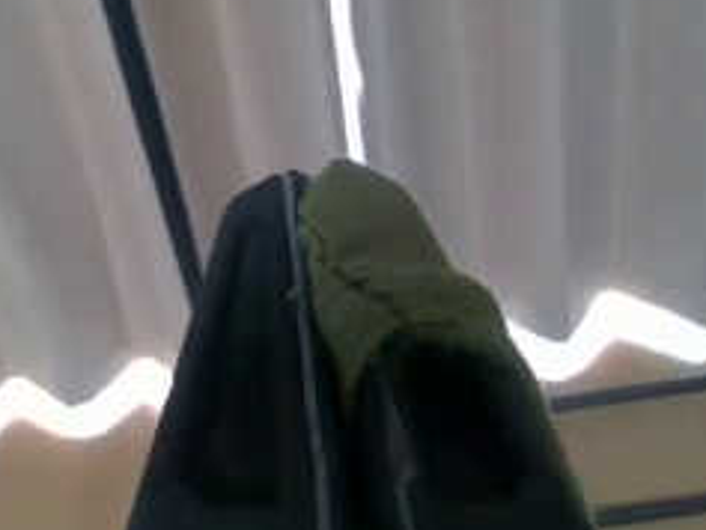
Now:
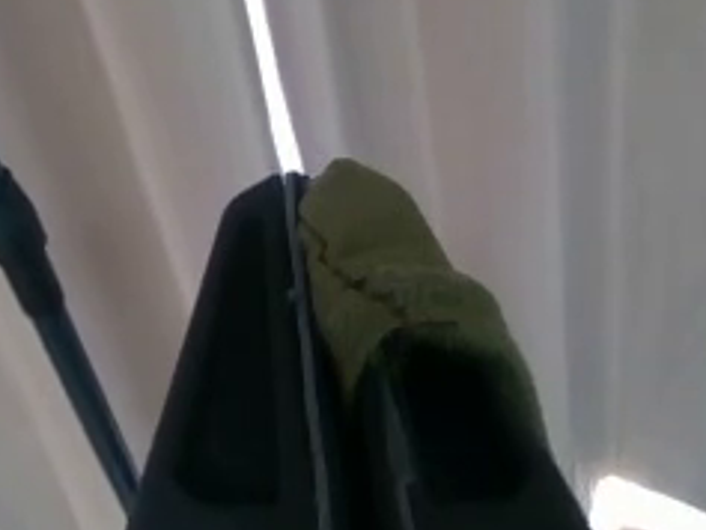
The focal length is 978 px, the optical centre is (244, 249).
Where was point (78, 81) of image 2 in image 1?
out of view
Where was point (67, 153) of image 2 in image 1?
out of view
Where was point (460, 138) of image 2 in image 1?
out of view
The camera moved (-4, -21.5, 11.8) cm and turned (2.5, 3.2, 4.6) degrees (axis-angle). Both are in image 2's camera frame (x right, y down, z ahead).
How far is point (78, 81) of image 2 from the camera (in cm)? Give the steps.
In image 1: out of view, so can't triangulate
Depth by eye ≈ 73.2 cm
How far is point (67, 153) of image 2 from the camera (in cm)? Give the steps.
In image 1: out of view, so can't triangulate
Depth by eye ≈ 75.6 cm
